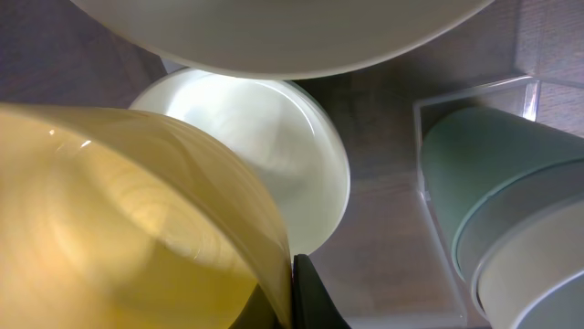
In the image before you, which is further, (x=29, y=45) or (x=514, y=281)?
(x=29, y=45)

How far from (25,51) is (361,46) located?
0.223 meters

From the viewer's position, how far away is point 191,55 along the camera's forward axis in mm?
103

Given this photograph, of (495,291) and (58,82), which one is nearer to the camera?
(495,291)

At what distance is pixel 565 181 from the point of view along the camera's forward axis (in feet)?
0.344

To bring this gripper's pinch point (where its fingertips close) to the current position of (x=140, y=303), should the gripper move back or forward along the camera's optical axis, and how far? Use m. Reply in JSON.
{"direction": "forward", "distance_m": 0.031}

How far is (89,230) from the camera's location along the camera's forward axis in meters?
0.120

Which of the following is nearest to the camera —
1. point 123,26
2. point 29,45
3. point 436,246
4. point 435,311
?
point 123,26

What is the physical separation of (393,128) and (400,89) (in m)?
0.026

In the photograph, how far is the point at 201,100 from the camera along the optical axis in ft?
0.625

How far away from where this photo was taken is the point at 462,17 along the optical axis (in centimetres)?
8.9

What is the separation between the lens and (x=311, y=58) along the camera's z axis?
10.1 centimetres

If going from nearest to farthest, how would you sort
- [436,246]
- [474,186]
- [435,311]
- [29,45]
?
[474,186], [29,45], [436,246], [435,311]

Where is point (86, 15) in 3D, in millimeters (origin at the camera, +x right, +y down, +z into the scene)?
(-127, -92, 179)

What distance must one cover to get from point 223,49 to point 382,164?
0.474ft

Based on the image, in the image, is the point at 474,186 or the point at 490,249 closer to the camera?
the point at 490,249

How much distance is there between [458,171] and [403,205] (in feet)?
0.248

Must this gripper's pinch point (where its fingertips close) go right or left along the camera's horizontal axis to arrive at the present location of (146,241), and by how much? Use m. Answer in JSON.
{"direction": "left", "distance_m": 0.064}

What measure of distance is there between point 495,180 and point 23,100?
0.298m

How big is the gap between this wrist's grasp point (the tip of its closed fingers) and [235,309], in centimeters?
4.6

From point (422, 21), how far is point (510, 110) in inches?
5.24

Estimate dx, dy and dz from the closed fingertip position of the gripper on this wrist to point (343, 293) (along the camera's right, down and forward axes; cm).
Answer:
(4.9, 8.8, 18.6)

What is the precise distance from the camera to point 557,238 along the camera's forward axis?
0.097 metres

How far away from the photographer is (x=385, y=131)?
20.1 centimetres

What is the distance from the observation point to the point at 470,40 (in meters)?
0.170

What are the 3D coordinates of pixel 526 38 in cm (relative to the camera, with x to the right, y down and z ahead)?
(13.3, -7.3, 16.8)

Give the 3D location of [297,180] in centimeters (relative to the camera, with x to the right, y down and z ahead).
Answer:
(0.3, 1.0, 20.9)
